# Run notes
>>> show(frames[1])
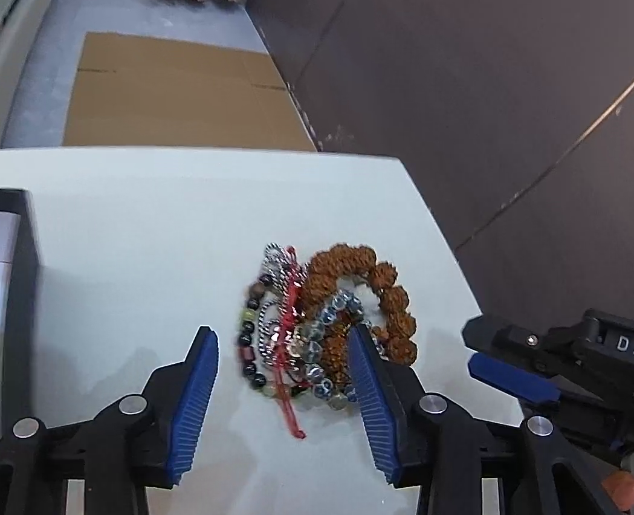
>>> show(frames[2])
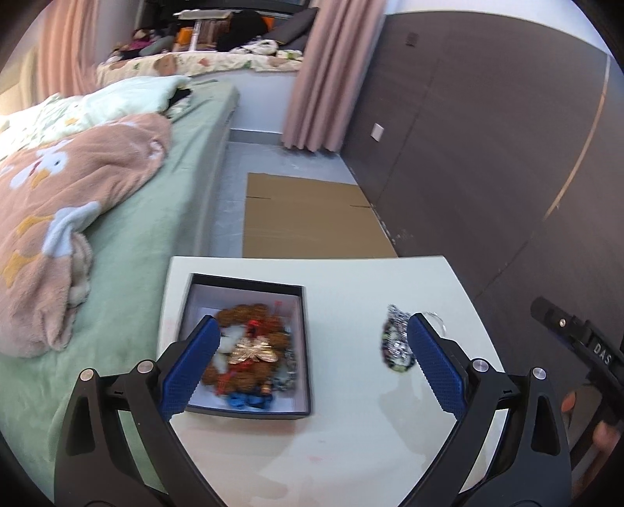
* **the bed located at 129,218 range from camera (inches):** 11.6
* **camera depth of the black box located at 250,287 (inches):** 8.4
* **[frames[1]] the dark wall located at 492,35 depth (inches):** 22.4
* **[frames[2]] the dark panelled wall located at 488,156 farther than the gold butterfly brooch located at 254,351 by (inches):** 15.7
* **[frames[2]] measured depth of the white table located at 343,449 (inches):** 6.6
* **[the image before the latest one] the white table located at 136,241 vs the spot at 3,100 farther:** spot at 3,100
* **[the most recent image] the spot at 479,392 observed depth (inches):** 1.9
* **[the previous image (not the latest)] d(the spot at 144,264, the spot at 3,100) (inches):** 24.8
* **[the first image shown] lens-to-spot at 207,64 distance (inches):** 41.5
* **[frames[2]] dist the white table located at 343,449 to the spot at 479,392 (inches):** 7.4
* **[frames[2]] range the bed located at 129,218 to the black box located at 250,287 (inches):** 10.1
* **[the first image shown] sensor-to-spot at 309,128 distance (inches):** 42.9
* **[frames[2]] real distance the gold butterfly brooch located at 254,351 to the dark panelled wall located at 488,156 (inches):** 33.5
